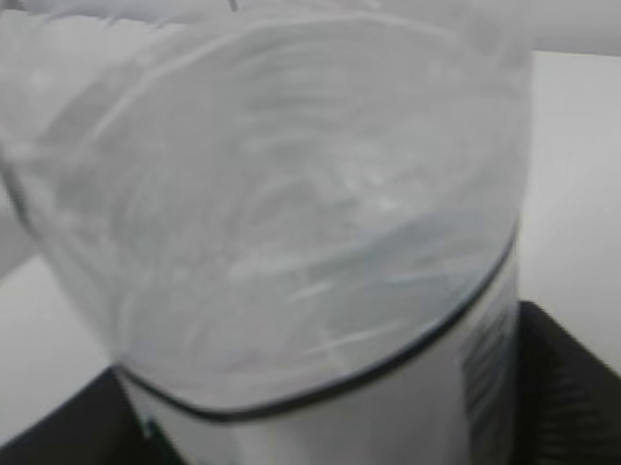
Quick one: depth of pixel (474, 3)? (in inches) 15.5 in
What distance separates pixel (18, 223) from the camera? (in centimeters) 34.9 cm
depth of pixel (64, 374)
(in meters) 0.253 m
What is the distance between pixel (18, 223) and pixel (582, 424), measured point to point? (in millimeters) 323 mm
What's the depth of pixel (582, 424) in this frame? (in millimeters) 81 mm
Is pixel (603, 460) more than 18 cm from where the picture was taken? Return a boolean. false
